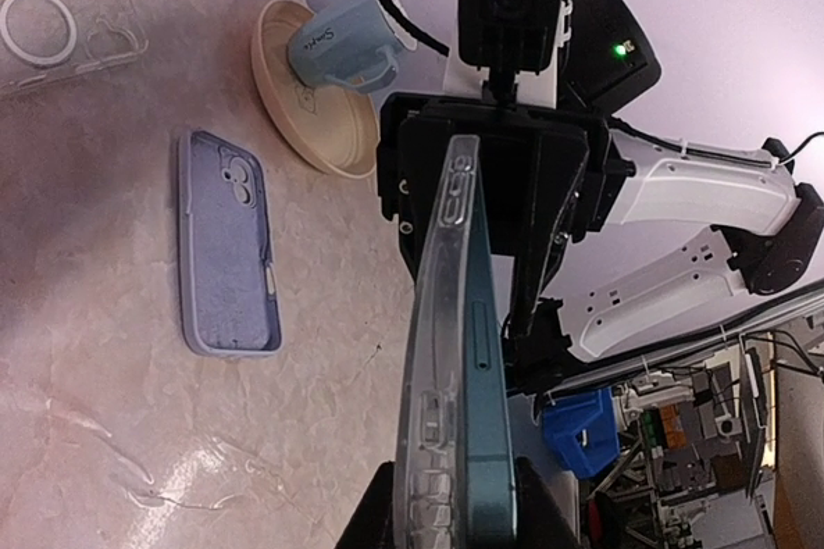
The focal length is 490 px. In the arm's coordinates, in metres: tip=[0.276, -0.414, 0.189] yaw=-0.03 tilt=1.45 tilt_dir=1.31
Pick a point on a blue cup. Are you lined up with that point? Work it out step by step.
Blue cup: pixel (341, 41)
Going straight down, the gripper lands at: (84, 504)
Error right in the image ≈ -0.010 m, ignoring height (the point only appears right of the landing spot because of the viewpoint)
Error up in the image ≈ 0.393 m
Image right, in the arm's axes = (cos(yaw), sin(yaw)) = (cos(-0.03), sin(-0.03)) = (1.000, -0.030)
Image up, in the arm's axes = (-sin(yaw), cos(yaw)) = (0.030, 1.000)
Move = error right × image right + error up × image up = -0.010 × (1.000, -0.030) + 0.393 × (0.030, 1.000) = (0.002, 0.393) m
New position = tip + move = (0.276, -0.414) + (0.002, 0.393) = (0.278, -0.021) m
Length of the move = √(0.002² + 0.393²) = 0.393 m
Lined up (within 0.02 m)? 0.393 ≥ 0.02, so no
